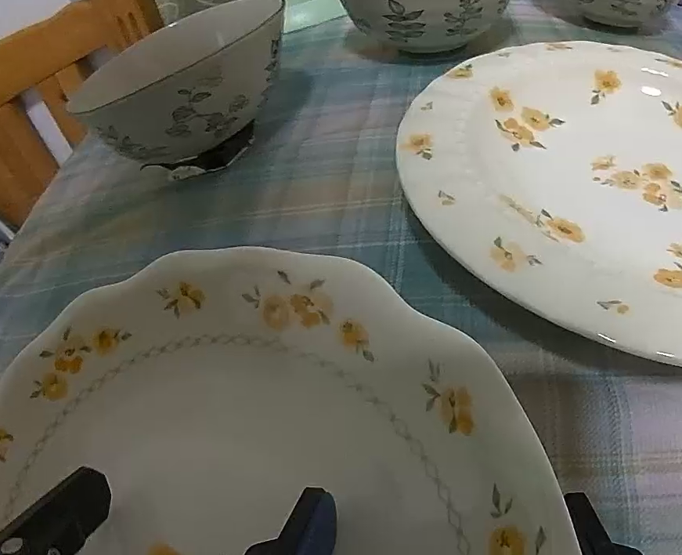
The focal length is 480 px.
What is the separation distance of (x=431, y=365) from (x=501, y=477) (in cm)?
3.2

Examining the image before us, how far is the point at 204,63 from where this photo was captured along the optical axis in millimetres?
193

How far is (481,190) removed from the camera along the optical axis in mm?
153

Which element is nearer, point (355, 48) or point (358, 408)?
point (358, 408)

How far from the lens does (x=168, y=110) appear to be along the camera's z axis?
203 mm

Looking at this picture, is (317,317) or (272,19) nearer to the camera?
(317,317)

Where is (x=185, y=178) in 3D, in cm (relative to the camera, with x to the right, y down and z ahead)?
(-9.0, -5.9, 26.5)

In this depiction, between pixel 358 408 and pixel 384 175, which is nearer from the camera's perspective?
pixel 358 408

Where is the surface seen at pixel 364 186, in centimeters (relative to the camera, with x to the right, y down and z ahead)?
(1.0, -4.1, 21.7)

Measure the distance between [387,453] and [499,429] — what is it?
0.108 feet

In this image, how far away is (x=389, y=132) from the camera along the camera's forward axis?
245 millimetres

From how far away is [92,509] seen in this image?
0.400 ft

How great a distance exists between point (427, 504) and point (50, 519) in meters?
0.10

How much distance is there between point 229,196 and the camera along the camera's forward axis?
240mm

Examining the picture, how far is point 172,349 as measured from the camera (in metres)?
0.15

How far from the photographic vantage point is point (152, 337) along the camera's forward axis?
0.16 metres

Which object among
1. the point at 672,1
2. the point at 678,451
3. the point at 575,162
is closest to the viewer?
the point at 678,451

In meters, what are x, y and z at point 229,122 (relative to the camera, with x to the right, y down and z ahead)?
(-0.058, -0.079, 0.232)

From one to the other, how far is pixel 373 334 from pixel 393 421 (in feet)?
0.07

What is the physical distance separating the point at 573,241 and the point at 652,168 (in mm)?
72

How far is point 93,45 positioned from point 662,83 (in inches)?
26.19

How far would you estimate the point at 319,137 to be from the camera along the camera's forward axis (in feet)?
0.84

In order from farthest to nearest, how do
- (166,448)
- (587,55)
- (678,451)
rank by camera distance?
(587,55) → (166,448) → (678,451)
